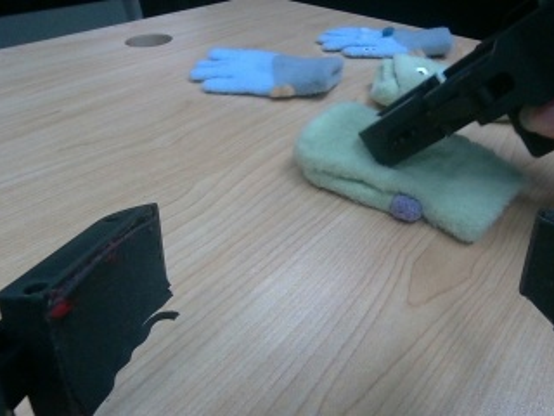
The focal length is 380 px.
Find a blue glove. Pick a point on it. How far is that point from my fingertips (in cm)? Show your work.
Where the fingertips would meet: at (340, 233), depth ~ 11.4 cm
Blue glove: at (239, 71), depth ~ 31.9 cm
Ahead = object depth - fingertip depth = 31.9 - 11.4 = 20.5 cm
Right of the fingertips ~ -6.8 cm
Down from the fingertips ~ -12.3 cm
Distance = sqrt(ahead**2 + right**2 + down**2) = sqrt(20.5**2 + (-6.8)**2 + (-12.3)**2) = 24.9 cm
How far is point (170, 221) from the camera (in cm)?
18.8
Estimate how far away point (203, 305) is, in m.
0.150
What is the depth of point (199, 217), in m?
0.190
